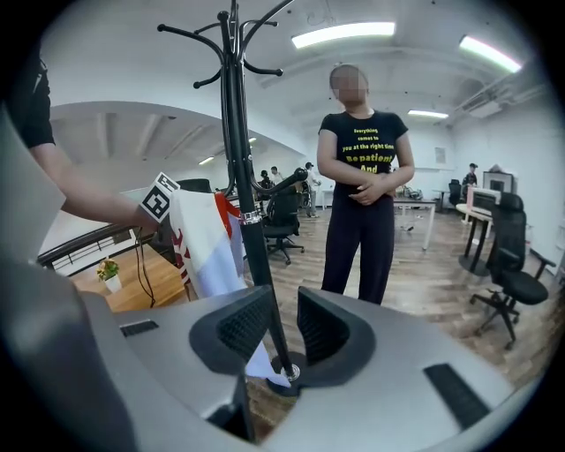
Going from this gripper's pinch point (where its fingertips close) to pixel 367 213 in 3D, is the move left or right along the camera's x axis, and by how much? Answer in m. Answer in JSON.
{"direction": "right", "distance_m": 0.379}

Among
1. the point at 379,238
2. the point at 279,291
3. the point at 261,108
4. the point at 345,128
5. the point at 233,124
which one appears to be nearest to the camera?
the point at 233,124

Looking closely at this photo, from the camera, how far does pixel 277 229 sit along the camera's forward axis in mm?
1869

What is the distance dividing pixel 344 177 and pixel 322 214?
392.4cm

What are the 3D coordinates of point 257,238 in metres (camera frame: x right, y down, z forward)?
(-0.060, 0.033, 0.289)

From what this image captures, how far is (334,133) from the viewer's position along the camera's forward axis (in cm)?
51.2

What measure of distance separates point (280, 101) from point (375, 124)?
143.75 inches

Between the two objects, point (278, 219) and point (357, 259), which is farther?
point (278, 219)

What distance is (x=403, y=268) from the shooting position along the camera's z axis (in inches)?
49.46

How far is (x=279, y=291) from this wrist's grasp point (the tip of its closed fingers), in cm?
136.7

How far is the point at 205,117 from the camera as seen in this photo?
4.421 ft

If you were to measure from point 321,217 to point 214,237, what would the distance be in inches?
153.52

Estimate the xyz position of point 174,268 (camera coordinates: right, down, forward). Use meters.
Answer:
(-0.518, 0.212, 0.503)

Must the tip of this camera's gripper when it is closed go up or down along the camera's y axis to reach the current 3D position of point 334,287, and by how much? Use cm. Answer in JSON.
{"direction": "down", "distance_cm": 29.4}

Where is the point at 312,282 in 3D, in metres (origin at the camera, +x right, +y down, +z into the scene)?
(0.309, 0.648, 1.370)

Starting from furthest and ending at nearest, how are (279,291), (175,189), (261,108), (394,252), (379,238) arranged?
(261,108) → (394,252) → (279,291) → (379,238) → (175,189)

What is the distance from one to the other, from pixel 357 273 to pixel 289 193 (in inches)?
61.67

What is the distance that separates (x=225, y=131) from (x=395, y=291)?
1.67 meters

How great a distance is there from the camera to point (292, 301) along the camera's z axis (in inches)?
45.71

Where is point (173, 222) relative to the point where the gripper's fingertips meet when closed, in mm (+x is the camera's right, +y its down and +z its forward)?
(-184, -56, 84)

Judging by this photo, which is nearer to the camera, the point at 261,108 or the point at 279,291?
the point at 279,291

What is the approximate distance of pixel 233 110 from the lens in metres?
0.21

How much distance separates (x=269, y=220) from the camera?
8.510 feet

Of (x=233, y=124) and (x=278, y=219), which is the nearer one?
(x=233, y=124)

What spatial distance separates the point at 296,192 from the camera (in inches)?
85.15

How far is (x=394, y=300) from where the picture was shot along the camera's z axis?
2.986ft

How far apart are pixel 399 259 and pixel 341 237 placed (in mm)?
1565
